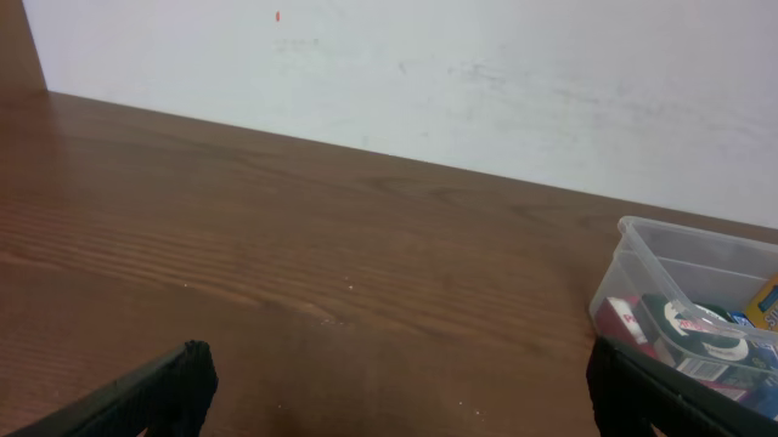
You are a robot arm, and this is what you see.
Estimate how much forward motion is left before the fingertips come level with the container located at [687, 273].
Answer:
23 centimetres.
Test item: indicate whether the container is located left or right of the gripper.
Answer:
Right.
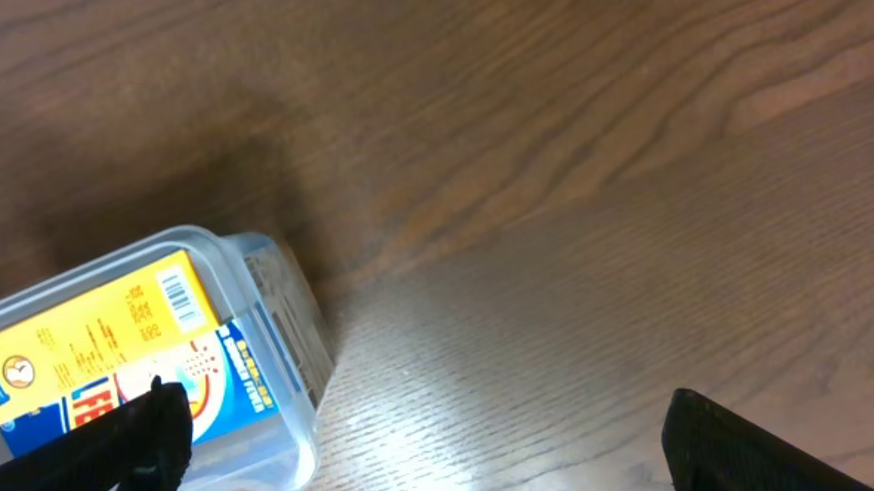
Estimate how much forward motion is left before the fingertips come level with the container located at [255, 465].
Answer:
11 centimetres.
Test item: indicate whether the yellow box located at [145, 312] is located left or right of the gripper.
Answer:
Left.
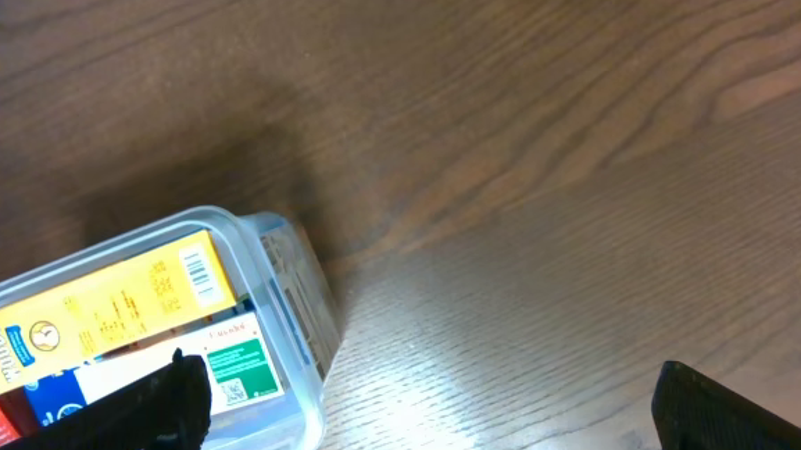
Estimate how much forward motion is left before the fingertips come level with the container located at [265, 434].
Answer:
11 centimetres.
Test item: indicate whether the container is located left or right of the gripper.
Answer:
Left.
